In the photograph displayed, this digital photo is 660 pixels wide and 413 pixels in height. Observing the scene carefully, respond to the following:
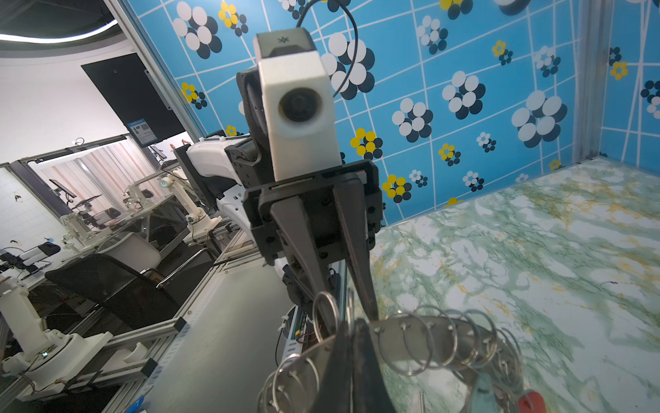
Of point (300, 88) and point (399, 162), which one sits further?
point (399, 162)

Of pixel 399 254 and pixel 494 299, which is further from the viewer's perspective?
pixel 399 254

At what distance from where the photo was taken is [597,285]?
361 mm

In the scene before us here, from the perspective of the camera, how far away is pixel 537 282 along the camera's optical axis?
402mm

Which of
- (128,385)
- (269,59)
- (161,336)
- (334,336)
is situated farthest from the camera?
(161,336)

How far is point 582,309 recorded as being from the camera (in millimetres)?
344

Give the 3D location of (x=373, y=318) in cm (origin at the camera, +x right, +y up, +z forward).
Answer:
(1.3, -5.7, 11.9)

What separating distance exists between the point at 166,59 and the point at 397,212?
2.503 feet

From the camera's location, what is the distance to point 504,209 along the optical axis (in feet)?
1.89

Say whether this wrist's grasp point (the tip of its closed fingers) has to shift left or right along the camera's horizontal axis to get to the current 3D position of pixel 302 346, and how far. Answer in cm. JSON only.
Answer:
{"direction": "left", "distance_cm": 9.1}

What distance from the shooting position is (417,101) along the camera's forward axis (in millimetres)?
630

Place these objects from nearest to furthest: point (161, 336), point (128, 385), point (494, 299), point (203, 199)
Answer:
point (494, 299), point (203, 199), point (128, 385), point (161, 336)

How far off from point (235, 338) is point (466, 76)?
0.85 meters

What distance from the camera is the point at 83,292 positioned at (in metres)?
1.42

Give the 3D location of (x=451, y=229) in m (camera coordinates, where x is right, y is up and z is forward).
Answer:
(0.263, -0.071, 0.593)

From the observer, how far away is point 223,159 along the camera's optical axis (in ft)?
1.19

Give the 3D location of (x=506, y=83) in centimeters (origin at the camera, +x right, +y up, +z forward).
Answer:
(41.1, 28.7, 60.6)

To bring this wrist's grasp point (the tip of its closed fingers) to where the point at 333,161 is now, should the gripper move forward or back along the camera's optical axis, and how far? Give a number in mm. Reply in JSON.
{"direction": "forward", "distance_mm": 80}

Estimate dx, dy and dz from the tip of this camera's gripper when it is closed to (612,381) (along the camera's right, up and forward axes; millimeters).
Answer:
(313, -153, 179)

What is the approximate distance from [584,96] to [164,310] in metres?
2.16

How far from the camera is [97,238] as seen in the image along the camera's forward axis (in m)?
2.24

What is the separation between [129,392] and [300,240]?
2.489ft

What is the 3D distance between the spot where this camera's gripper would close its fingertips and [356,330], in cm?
1.3

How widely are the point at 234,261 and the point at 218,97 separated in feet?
1.84

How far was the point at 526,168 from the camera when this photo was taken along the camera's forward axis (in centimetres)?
69.9

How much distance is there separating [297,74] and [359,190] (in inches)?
3.07

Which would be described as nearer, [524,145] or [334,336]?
[334,336]
